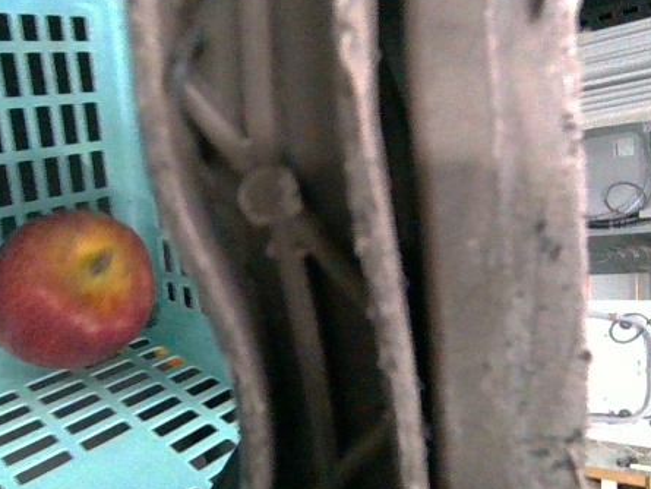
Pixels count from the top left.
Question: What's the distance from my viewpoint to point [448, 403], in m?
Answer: Somewhere near 0.056 m.

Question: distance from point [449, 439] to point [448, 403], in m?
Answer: Around 0.004 m, point to point.

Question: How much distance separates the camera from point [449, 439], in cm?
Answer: 5.7 cm from the camera.

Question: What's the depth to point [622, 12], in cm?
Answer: That's 69.8 cm.

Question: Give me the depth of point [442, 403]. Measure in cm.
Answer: About 5.6 cm from the camera.

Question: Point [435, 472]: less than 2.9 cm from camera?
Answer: No.

